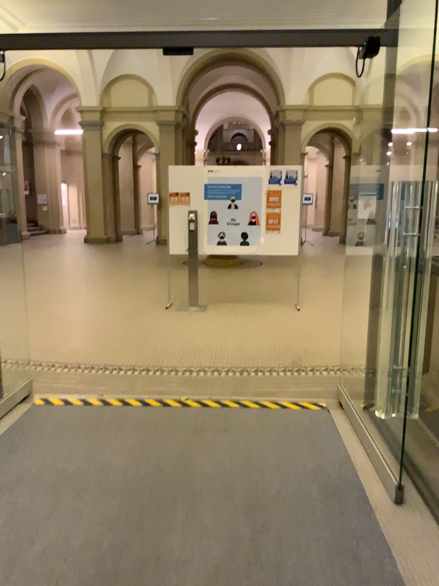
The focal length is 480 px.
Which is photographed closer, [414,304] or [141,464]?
[414,304]

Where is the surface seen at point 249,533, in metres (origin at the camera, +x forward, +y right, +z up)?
(2.13, 0.13, -1.08)

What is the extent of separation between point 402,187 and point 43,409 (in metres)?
2.74

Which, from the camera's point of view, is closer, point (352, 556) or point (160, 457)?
point (352, 556)

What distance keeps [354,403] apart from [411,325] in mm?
1418

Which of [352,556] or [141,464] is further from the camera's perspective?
[141,464]

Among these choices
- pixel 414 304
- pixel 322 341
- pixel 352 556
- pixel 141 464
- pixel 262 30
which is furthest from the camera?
pixel 322 341

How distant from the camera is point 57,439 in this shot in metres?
2.99

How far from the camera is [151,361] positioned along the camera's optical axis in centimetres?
448

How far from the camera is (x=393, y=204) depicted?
7.20 feet

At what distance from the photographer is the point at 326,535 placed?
212cm

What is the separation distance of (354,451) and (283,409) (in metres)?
0.70

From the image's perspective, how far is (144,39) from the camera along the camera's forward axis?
308 centimetres

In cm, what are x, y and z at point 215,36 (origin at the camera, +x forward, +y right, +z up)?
(305, -2, 157)

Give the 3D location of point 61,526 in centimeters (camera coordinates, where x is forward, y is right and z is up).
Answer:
(218, -70, -108)

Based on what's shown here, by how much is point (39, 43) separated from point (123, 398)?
2.49m

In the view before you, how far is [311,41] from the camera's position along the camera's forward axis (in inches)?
120

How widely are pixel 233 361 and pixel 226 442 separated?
5.00 feet

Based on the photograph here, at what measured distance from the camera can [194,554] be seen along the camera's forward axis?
79.1 inches

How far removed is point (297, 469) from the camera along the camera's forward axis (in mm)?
2662

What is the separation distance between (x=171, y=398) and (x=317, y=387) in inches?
46.1

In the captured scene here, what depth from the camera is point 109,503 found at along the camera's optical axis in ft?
7.69

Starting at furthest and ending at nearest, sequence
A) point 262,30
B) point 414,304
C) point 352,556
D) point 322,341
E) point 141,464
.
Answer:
point 322,341, point 262,30, point 141,464, point 414,304, point 352,556
